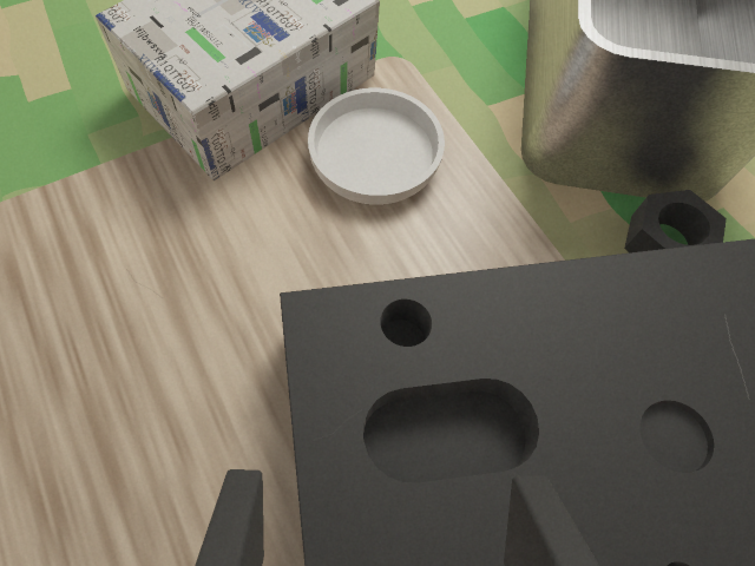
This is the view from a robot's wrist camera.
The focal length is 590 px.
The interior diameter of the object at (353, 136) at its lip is 0.057 metres.
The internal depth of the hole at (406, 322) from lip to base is 0.019 metres.
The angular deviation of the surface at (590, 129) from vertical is 0°.
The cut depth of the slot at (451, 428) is 0.015 metres.
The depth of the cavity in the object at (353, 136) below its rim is 0.009 metres.
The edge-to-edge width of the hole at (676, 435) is 0.023 metres.
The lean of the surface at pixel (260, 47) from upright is 90°.
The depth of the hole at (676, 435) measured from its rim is 0.004 metres.
